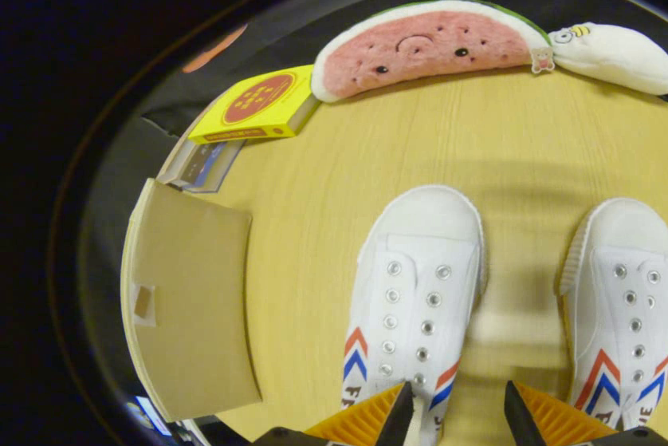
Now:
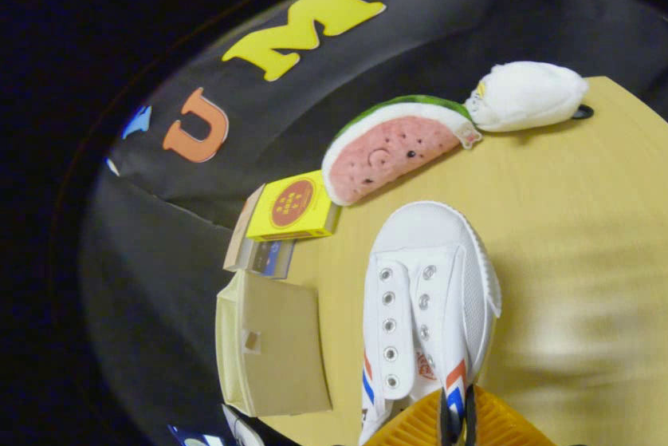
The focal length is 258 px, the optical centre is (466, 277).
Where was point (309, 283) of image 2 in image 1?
[243, 205]
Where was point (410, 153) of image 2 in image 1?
[460, 51]
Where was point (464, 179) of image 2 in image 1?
[521, 102]
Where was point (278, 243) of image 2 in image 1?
[222, 146]
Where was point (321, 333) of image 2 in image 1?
[246, 284]
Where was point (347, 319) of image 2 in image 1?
[287, 268]
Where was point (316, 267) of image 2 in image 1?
[258, 182]
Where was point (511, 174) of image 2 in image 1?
[587, 118]
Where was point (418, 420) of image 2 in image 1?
on the gripper
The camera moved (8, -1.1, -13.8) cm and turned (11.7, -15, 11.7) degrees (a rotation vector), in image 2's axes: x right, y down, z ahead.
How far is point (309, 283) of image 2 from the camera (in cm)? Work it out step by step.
Same point in image 1: (243, 205)
Lens distortion: too large to triangulate
Depth: about 44.5 cm
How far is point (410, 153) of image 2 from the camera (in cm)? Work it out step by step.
Same point in image 1: (460, 51)
Lens distortion: too large to triangulate
Depth: about 35.2 cm
